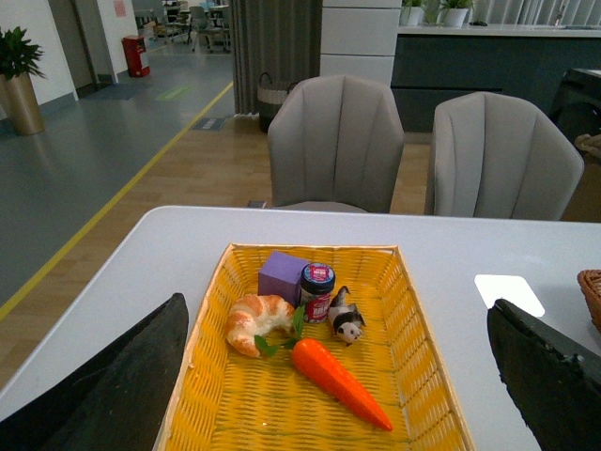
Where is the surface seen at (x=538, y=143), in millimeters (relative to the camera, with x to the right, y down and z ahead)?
(650, -238, 1011)

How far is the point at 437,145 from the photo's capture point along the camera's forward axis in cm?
101.6

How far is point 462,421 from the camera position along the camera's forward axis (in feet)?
1.20

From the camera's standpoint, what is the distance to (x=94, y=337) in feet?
1.76

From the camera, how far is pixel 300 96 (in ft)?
3.76

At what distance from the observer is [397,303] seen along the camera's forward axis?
53.9 centimetres

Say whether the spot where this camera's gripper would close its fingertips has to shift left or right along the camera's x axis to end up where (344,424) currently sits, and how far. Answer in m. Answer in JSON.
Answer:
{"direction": "right", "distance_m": 0.041}

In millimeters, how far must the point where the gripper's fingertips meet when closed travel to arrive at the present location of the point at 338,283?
522

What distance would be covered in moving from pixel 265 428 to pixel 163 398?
36.8cm

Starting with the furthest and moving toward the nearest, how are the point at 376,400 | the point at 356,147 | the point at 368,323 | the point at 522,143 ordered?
the point at 356,147 → the point at 522,143 → the point at 368,323 → the point at 376,400

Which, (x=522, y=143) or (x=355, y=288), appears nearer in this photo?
(x=355, y=288)

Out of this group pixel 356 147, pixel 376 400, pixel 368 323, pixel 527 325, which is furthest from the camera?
pixel 356 147

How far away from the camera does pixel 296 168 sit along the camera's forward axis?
1253mm

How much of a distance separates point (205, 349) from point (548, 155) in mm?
1020

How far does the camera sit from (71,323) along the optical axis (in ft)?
1.85

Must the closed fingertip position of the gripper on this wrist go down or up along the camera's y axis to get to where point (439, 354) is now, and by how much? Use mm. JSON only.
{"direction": "down", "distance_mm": 120}

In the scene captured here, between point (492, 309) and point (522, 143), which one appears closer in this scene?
point (492, 309)

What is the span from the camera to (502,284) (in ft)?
2.13

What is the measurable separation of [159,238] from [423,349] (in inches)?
22.14

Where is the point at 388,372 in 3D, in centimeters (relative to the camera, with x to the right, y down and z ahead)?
(11.3, 18.1, 47.8)

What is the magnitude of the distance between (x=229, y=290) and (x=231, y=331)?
0.09 meters

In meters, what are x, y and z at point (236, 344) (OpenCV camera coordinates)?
(-0.081, 0.144, 0.475)

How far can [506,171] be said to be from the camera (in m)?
1.04

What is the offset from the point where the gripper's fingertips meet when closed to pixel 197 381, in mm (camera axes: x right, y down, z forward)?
(-122, 145, 311)

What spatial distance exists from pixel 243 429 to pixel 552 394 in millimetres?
395

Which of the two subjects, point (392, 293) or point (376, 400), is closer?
point (376, 400)
